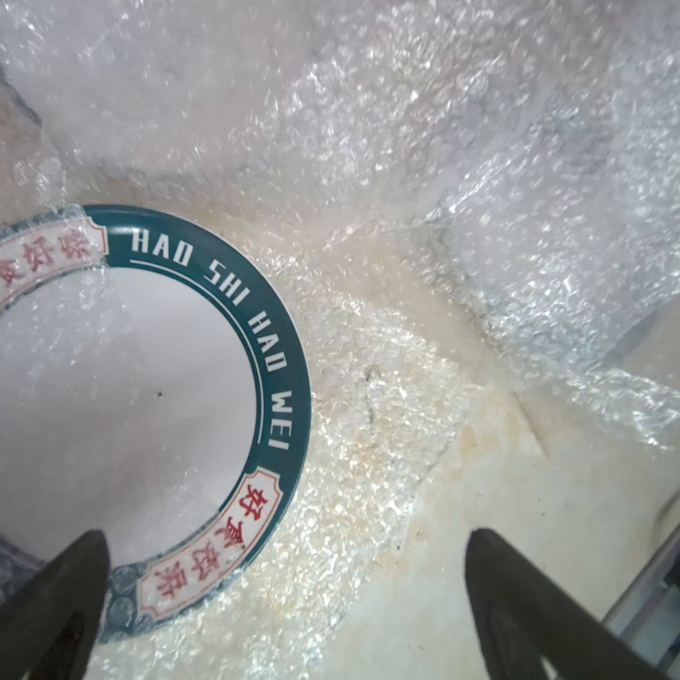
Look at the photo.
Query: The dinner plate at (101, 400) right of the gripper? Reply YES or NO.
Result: NO
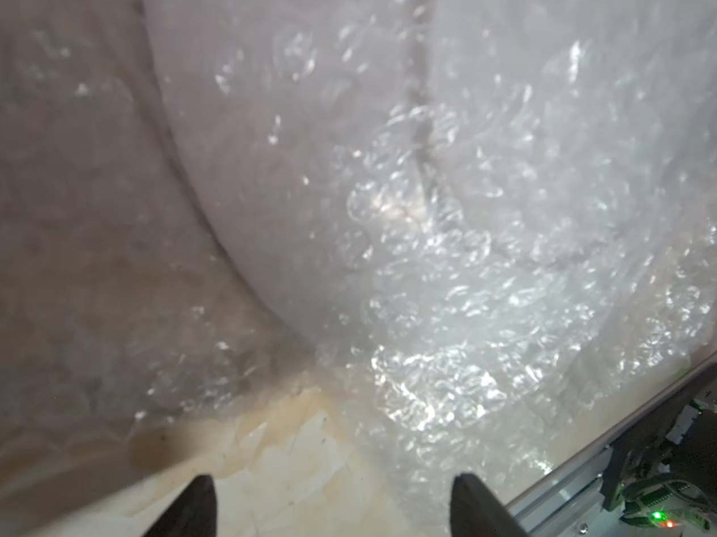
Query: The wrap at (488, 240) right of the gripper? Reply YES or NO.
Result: YES
